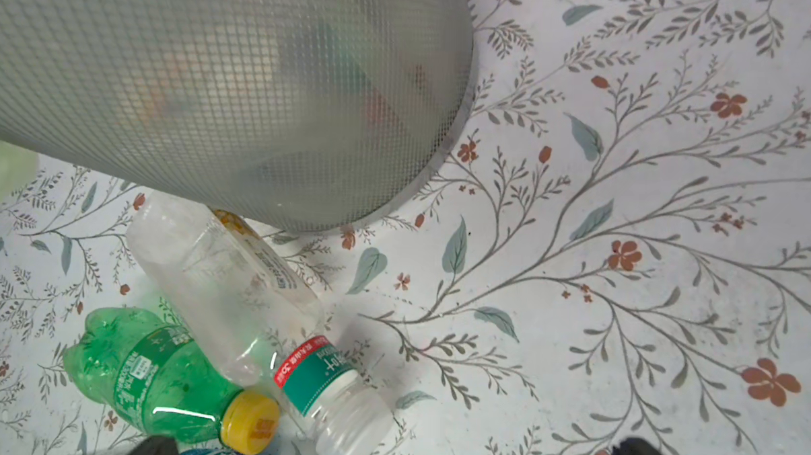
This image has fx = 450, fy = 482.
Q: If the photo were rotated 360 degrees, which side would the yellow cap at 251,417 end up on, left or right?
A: Left
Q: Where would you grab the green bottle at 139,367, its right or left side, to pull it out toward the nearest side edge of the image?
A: Left
